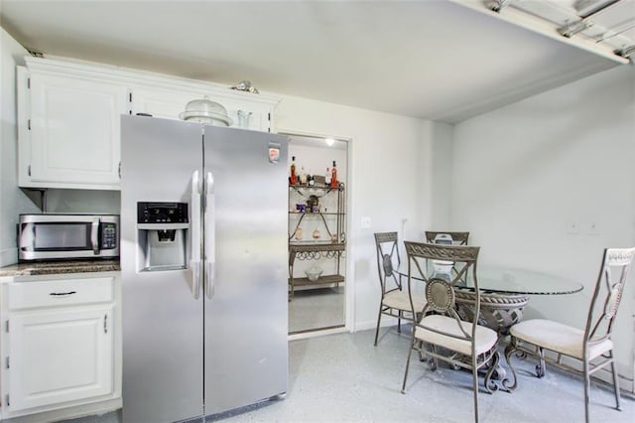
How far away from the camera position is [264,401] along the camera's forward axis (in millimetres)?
1906

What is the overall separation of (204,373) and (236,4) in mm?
2145

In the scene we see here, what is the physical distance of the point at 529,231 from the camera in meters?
2.71

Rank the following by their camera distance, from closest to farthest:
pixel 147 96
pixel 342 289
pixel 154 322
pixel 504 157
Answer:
pixel 154 322 < pixel 147 96 < pixel 504 157 < pixel 342 289

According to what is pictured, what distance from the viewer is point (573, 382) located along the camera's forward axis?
2135 mm

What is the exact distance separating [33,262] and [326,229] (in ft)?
11.7

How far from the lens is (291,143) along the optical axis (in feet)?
14.5

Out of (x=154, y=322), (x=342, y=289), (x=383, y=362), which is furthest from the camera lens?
(x=342, y=289)

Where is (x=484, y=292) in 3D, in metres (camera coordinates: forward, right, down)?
(1.98, 1.20, 0.58)

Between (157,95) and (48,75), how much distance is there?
63 centimetres

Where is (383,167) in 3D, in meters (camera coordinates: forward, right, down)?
(3.25, 0.77, -0.52)

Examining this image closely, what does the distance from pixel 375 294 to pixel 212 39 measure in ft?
9.38

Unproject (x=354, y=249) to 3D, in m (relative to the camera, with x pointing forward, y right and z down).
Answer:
(3.09, 0.42, 0.43)

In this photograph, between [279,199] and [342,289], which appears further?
[342,289]

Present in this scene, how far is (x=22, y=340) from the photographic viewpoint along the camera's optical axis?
1.59 metres

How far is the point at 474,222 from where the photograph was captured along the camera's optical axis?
3.28 meters

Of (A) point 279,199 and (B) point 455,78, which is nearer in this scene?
(A) point 279,199

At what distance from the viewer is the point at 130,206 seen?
153 cm

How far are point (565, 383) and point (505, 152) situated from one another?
83.1 inches

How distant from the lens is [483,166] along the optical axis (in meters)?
3.17

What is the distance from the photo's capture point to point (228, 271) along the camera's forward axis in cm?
172

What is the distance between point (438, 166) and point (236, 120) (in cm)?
255

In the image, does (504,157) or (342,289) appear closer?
(504,157)
